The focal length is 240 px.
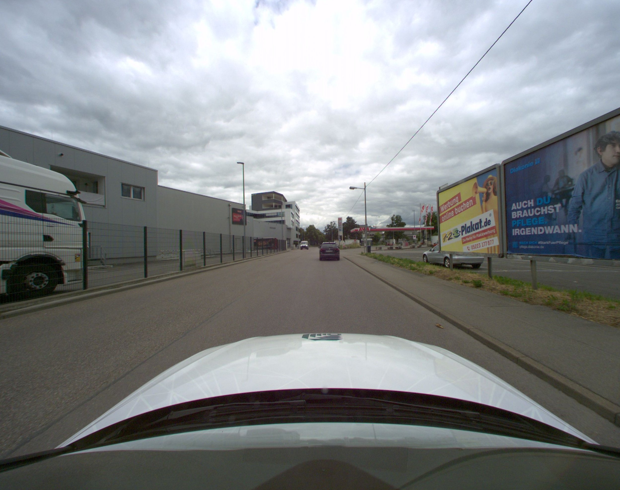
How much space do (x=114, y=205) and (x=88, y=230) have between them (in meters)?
18.7

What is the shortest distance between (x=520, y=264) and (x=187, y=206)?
1533 inches

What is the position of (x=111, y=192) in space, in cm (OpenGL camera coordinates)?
(-1789, 466, -2246)

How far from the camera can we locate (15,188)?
6569 millimetres

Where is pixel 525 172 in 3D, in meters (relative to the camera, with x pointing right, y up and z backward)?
(5.56, 1.83, -5.98)

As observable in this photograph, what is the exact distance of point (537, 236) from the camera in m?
5.71

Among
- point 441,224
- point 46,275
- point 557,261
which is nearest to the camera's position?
point 557,261

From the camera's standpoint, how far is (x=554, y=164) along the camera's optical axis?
17.2 feet

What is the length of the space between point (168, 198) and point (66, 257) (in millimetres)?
29712

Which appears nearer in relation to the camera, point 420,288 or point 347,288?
point 420,288

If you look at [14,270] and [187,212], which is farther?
[187,212]

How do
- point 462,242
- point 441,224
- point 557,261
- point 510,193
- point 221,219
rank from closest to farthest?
1. point 557,261
2. point 510,193
3. point 462,242
4. point 441,224
5. point 221,219

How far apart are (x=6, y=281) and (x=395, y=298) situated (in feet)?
32.4

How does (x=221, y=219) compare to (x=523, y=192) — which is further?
(x=221, y=219)

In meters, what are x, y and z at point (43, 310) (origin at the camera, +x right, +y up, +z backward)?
(-6.28, -1.53, -5.95)

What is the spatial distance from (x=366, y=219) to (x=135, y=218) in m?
23.7

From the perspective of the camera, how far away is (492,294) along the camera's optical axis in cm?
611

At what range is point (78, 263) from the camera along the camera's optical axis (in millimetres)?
7942

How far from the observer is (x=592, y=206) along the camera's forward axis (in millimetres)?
4499

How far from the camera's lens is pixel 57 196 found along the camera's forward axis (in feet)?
24.5

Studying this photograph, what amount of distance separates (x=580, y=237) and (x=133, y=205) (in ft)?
98.5

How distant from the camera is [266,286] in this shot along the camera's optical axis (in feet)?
28.9

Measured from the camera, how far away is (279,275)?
11.9m
